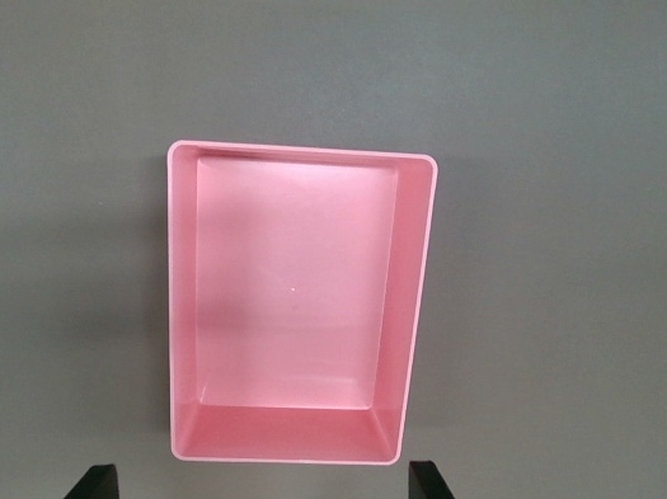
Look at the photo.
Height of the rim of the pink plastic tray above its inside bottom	0.093 m
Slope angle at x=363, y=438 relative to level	87 deg
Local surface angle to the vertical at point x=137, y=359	90 deg
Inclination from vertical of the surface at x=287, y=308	89 deg
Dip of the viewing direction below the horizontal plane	77 deg
